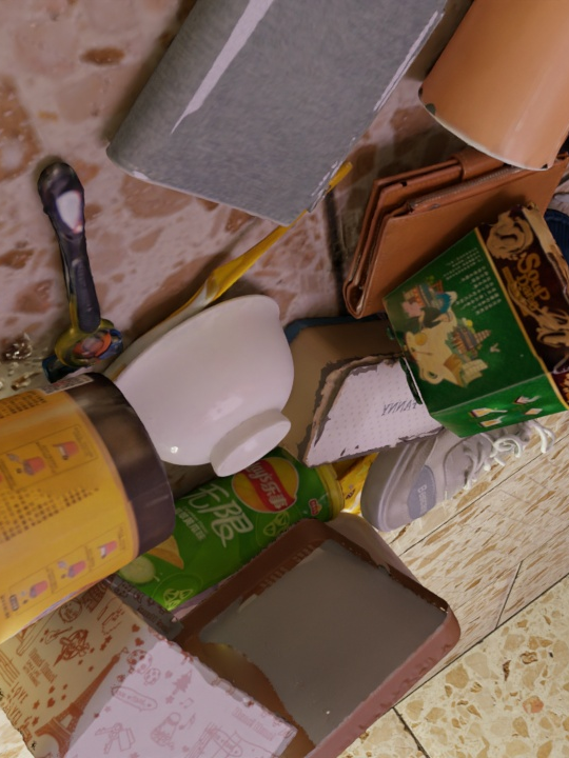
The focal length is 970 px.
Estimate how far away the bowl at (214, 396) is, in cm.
54.4
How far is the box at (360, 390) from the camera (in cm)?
66.6
